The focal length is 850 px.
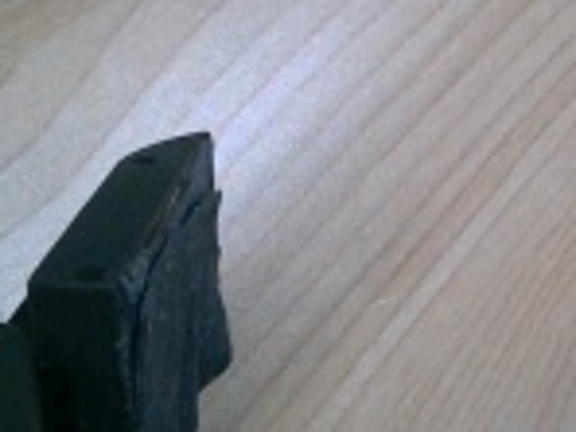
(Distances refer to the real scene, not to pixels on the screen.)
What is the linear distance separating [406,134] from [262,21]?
35 mm

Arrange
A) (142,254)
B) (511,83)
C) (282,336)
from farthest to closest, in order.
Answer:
(511,83) → (282,336) → (142,254)

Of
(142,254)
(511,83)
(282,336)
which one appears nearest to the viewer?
(142,254)

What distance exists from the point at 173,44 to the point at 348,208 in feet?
0.143

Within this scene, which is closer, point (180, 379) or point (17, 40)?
point (180, 379)

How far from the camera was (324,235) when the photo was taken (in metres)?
0.148

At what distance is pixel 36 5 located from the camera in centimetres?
15.1

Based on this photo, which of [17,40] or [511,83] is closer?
[17,40]

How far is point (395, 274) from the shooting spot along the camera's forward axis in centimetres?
14.8

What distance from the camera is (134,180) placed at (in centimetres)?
9.1

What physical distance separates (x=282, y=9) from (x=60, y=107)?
0.154ft

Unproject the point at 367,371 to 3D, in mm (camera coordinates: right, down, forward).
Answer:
(13, 26, 140)

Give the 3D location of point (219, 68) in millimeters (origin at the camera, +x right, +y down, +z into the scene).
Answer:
(-12, -27, 156)

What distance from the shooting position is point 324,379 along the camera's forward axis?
138 millimetres

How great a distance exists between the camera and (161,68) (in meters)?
0.153

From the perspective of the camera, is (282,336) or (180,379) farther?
(282,336)

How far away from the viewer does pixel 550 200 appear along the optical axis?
0.163 meters

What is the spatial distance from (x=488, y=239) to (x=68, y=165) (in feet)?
0.248

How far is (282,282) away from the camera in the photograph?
0.468ft

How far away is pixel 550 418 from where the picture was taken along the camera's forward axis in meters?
0.145

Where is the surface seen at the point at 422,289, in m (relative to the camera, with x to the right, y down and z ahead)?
(0.024, 0.013, 0.148)

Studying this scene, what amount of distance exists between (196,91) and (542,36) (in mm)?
78
